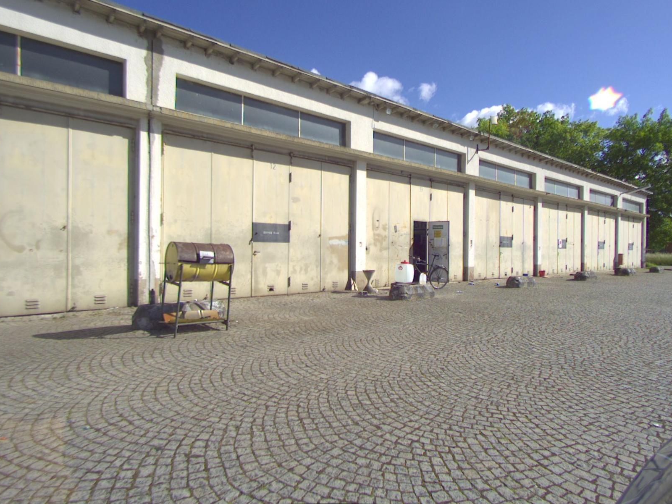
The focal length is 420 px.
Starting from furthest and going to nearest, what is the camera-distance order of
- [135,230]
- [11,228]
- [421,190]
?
[421,190]
[135,230]
[11,228]

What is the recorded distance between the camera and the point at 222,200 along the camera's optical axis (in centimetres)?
971

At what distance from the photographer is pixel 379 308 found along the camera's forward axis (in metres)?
8.90

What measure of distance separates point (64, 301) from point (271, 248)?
4572mm

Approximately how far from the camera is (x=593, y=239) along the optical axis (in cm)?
2482

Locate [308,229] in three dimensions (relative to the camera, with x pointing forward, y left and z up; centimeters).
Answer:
(1133, 76, 57)

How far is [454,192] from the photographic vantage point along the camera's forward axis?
51.5 ft

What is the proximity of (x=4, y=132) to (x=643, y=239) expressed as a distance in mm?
37416

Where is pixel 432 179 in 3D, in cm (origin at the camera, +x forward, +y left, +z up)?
(1475, -340, 249)

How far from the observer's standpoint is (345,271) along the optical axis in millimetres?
12205

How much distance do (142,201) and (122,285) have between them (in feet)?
5.47

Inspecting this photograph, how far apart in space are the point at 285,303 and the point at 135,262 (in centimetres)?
326

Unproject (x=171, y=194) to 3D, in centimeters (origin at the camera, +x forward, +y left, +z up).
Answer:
(895, 355, 120)

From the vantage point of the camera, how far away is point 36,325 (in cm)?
686

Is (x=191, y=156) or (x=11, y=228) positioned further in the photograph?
(x=191, y=156)

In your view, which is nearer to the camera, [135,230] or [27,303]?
[27,303]

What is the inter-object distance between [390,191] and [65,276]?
9172mm

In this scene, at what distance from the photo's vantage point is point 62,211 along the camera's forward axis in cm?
769

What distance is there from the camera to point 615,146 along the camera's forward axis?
33.5m

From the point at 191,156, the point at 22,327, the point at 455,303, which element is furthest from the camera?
the point at 455,303

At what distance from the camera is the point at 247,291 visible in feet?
33.4

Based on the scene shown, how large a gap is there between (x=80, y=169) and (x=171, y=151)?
1792mm

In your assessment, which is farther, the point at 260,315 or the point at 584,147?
the point at 584,147
